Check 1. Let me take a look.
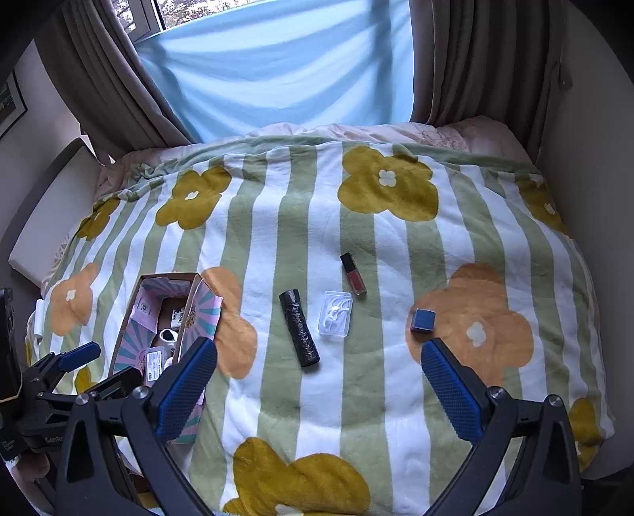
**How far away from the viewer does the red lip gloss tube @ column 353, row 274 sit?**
Its depth is about 46.3 cm.

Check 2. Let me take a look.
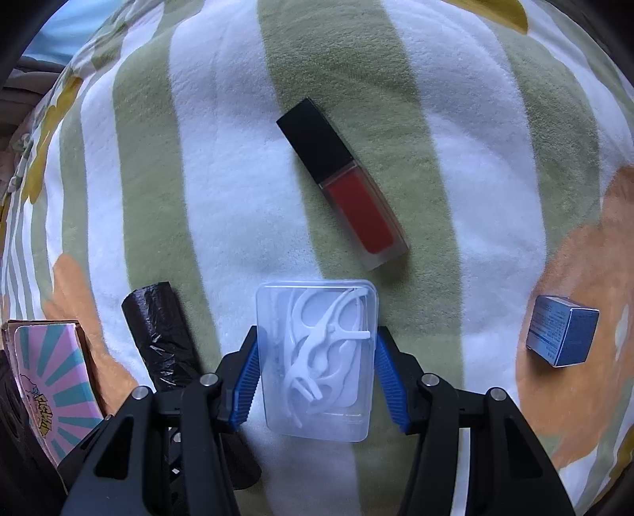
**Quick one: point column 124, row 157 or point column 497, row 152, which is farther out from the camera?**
My answer is point column 124, row 157.

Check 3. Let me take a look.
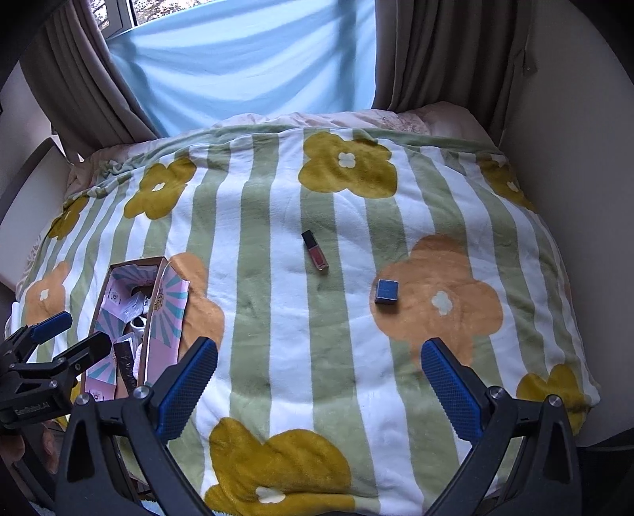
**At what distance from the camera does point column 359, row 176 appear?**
Roughly 55.4 cm.

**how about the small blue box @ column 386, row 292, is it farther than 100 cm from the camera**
no

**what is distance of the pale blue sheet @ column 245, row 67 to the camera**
70.8 cm or so.

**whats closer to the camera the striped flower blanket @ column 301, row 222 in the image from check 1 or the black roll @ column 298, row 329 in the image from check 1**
That's the black roll.

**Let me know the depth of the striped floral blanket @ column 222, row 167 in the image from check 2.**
Its depth is about 12.1 cm.

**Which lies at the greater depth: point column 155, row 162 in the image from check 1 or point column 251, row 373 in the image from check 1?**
Farther: point column 155, row 162 in the image from check 1

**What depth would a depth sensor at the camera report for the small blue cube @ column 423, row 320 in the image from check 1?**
Its depth is about 39.3 cm.

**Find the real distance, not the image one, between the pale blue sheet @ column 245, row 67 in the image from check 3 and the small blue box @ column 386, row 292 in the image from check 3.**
My estimate is 101.4 cm.

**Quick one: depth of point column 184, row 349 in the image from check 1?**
Estimated at 35.5 cm.

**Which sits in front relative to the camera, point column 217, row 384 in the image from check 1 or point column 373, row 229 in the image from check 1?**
Point column 217, row 384 in the image from check 1 is nearer the lens.

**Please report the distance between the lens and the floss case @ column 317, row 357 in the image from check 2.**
Estimated at 11.2 cm.

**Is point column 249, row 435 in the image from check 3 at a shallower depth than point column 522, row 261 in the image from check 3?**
yes

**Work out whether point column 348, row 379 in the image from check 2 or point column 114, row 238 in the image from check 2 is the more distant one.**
That would be point column 114, row 238 in the image from check 2.

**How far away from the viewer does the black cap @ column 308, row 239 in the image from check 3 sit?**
It's roughly 48.7 cm from the lens.

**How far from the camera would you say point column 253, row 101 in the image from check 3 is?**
About 85.8 cm from the camera.

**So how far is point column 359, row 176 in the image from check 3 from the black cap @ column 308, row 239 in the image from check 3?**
Around 21.5 cm, point to point.

